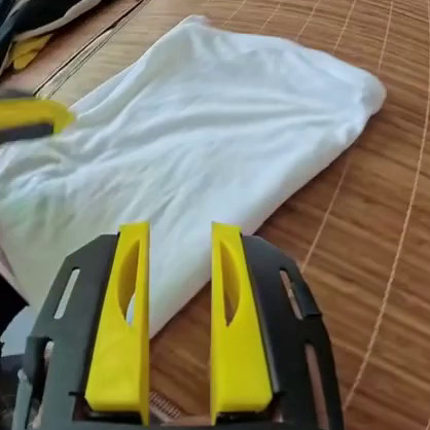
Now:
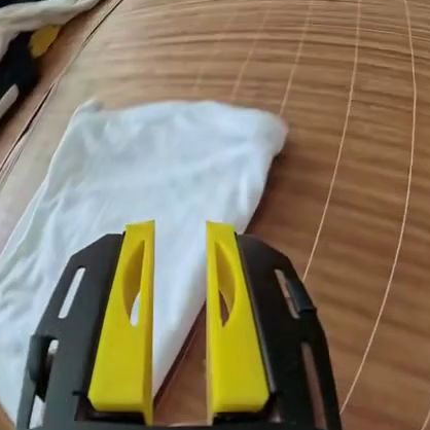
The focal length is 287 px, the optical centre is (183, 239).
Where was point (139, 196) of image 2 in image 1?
[279, 66]
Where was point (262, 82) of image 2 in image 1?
[367, 25]
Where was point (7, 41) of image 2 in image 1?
out of view
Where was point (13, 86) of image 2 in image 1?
out of view
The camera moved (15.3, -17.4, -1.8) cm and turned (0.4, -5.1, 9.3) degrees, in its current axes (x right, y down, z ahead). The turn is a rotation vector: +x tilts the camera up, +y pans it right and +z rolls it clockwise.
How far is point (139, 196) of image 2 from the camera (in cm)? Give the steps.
Same point in image 1: (279, 66)
Lens distortion: too large to triangulate
Depth ≈ 30.4 cm
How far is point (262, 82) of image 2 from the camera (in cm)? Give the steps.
Same point in image 1: (367, 25)
Lens distortion: too large to triangulate
Depth ≈ 30.3 cm
